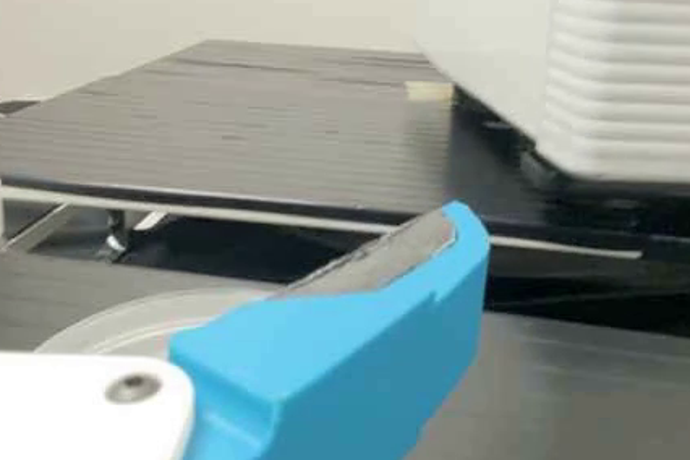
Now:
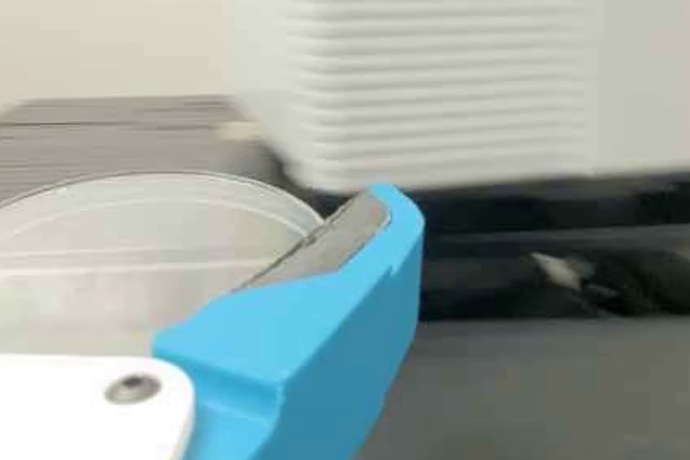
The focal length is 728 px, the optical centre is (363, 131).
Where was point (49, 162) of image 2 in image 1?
[238, 104]
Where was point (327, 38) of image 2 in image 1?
out of view
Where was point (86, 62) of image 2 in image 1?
[260, 8]
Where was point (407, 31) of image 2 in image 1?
out of view
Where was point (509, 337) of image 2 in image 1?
out of view
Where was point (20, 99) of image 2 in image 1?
[195, 39]
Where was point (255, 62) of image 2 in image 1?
[468, 21]
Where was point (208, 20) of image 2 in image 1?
out of view
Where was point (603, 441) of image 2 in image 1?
out of view
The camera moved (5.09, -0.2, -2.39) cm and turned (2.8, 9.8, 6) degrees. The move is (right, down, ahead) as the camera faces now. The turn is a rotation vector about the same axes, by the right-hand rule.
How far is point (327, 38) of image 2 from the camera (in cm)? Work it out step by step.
In image 1: out of view, so can't triangulate
Depth by eye ≈ 30.0 cm
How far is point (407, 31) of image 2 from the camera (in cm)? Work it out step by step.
In image 1: out of view, so can't triangulate
Depth by eye ≈ 30.5 cm
